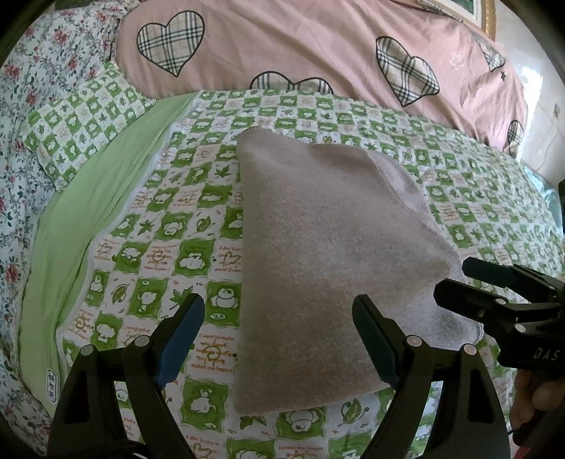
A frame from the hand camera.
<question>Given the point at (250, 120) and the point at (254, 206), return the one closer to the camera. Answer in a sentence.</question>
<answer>The point at (254, 206) sits closer.</answer>
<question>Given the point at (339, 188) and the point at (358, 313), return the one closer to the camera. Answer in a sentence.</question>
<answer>The point at (358, 313) sits closer.</answer>
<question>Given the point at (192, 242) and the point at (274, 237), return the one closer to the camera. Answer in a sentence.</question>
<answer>The point at (274, 237) sits closer.</answer>
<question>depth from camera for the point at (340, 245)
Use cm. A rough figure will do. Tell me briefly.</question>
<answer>16 cm or so.</answer>
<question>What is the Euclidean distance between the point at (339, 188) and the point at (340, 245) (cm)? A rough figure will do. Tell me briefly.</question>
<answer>Estimated: 7 cm.</answer>
